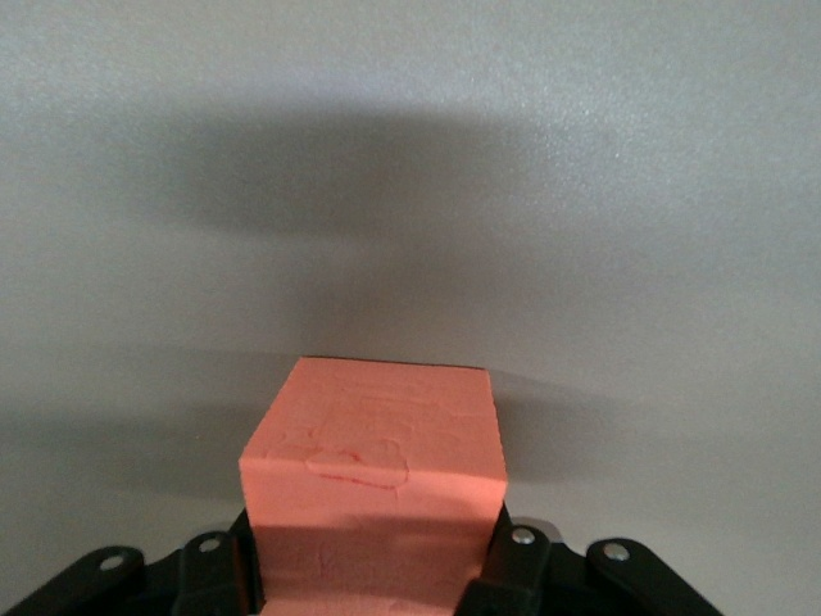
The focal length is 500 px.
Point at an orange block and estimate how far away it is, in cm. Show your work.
Position in the image: (375, 480)
Edges: (243, 487), (506, 487)
Size in pixels = 506 - 243 = 263 px
Actual size: about 6.2 cm
Distance from the camera = focal length * actual size / size in pixels = 500 * 6.2 / 263 = 11.8 cm
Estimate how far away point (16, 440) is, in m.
0.180
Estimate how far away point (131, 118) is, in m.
0.142
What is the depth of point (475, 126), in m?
0.138
